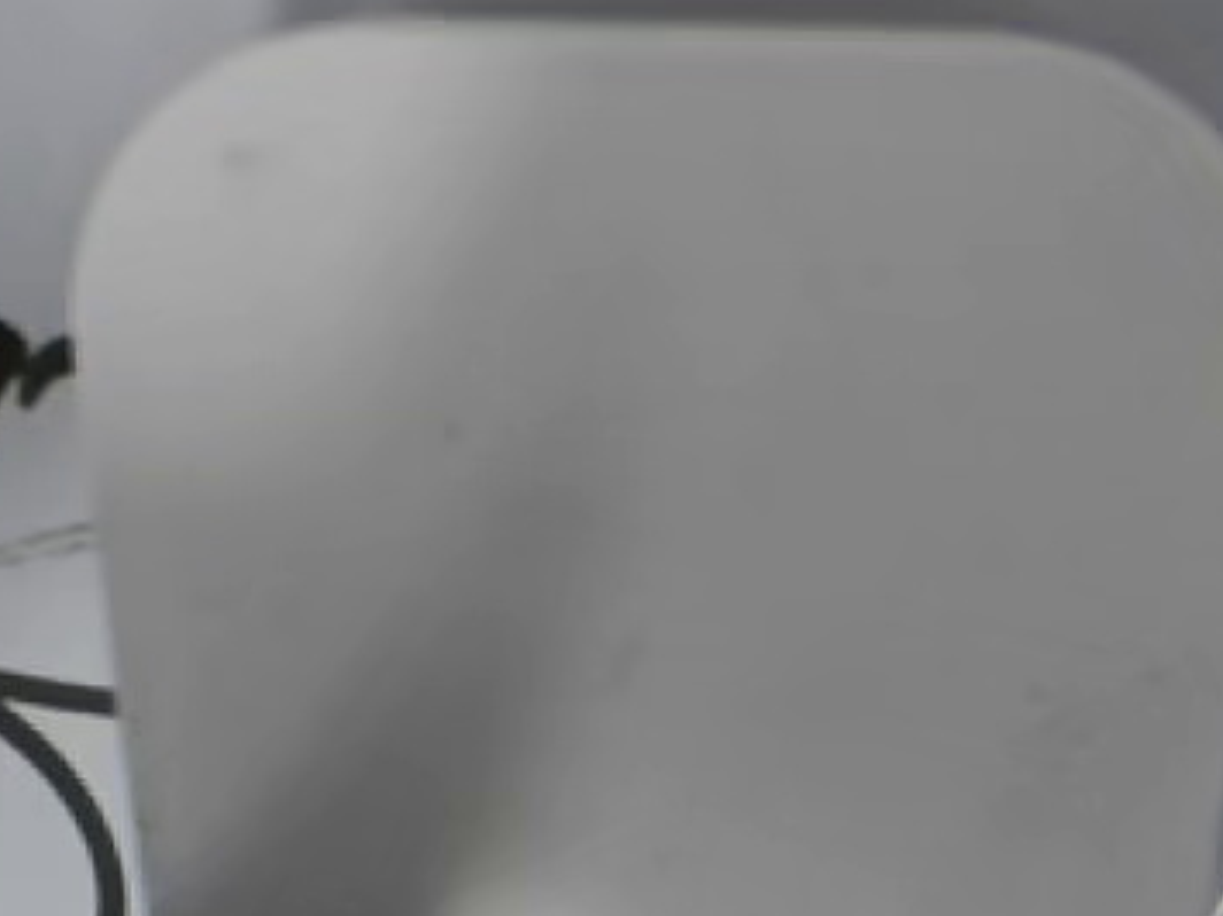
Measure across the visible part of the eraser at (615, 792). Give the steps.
Actual size ≈ 6.4 cm
Edges: (132, 792), (1221, 792)
Apparent size = 1221 - 132 = 1089 px
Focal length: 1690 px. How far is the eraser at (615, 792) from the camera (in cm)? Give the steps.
Depth = focal length · actual size / apparent size = 1690 · 6.4 / 1089 = 9.9 cm
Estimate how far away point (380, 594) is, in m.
0.10
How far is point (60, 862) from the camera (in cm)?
15.4
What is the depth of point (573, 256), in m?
0.09
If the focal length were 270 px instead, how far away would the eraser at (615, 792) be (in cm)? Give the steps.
Depth = focal length · actual size / apparent size = 270 · 6.4 / 1089 = 1.6 cm
